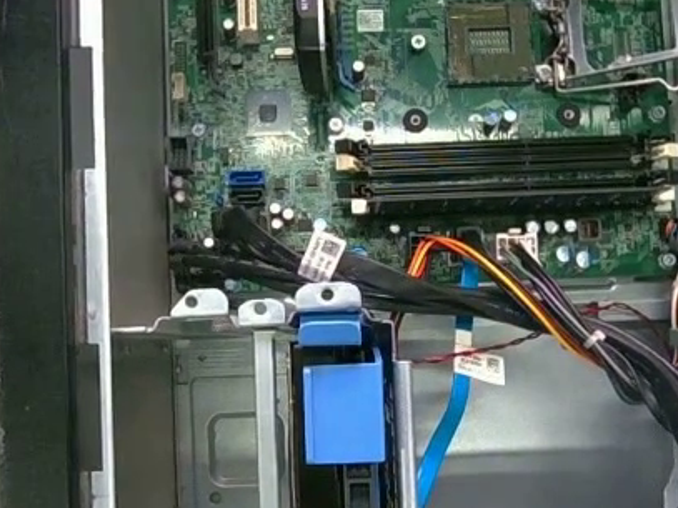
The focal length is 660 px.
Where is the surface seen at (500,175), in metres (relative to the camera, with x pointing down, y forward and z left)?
(-0.036, 0.316, -0.076)

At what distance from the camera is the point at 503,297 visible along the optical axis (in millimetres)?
271

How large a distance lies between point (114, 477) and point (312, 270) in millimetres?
113

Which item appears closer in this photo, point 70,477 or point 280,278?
point 70,477

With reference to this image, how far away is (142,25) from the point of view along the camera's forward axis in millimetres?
288

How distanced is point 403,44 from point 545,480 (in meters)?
0.228

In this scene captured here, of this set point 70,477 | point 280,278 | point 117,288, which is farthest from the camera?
point 280,278

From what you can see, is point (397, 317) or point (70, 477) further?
point (397, 317)

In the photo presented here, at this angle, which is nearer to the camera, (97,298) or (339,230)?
(97,298)

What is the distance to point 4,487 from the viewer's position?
0.154 metres

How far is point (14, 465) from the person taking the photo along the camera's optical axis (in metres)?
0.154

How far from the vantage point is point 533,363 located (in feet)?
1.084

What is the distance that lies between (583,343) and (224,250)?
16.3 cm

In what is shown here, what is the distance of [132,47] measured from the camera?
0.865 feet

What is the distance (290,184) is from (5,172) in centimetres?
17.0

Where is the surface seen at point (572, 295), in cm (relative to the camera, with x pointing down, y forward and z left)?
(2.1, 32.1, -11.4)

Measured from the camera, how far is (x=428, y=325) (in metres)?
0.275

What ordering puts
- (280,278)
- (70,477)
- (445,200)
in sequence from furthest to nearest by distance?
1. (445,200)
2. (280,278)
3. (70,477)

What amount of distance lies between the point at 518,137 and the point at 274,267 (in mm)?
144

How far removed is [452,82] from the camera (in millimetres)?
330

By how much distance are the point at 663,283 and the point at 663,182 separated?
52mm

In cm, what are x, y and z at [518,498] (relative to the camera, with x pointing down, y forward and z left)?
(12.3, 32.1, -9.0)

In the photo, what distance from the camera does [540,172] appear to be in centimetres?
31.7
